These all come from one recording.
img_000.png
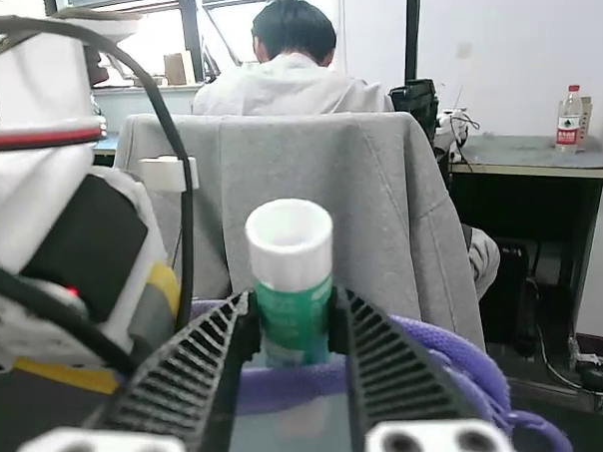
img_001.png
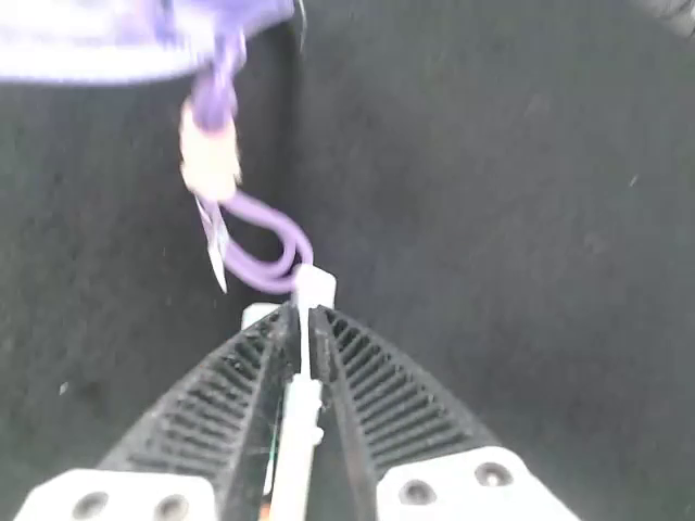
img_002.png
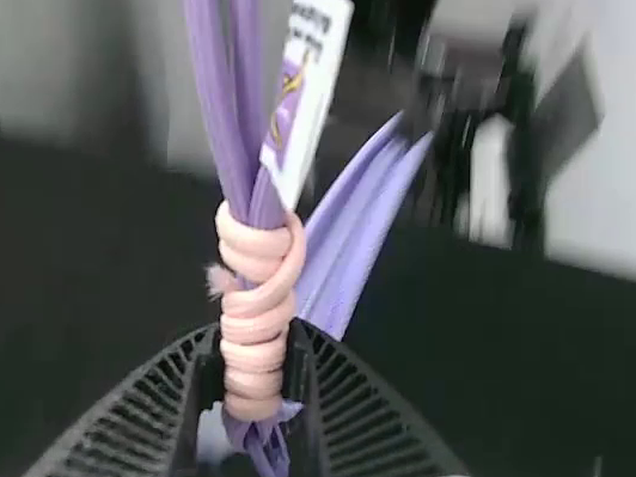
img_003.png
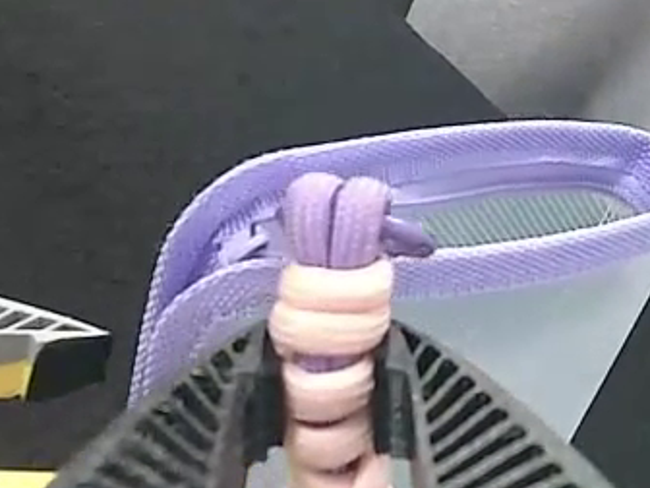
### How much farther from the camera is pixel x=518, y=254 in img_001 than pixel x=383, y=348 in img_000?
161 mm

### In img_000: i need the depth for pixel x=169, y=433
roughly 81 mm

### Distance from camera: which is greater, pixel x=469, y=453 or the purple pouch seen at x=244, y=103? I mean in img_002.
pixel x=469, y=453

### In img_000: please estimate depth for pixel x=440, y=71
roughly 1651 mm

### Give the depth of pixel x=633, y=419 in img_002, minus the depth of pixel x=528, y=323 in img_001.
111 mm

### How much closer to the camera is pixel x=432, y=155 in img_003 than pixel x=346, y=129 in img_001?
92 mm

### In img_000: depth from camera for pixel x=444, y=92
roughly 1667 mm

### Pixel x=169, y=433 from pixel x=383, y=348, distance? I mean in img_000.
roughly 48 mm

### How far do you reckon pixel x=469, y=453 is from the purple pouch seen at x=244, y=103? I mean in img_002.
roughly 308 mm

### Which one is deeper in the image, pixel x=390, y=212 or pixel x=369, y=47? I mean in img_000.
pixel x=369, y=47

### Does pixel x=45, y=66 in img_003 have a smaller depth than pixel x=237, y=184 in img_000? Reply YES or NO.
YES

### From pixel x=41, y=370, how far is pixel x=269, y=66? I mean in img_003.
roughly 286 mm

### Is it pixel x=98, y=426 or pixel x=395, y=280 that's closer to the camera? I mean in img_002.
pixel x=98, y=426

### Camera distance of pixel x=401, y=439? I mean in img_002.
roughly 89 mm

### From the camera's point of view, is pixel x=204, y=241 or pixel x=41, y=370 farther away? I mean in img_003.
pixel x=41, y=370

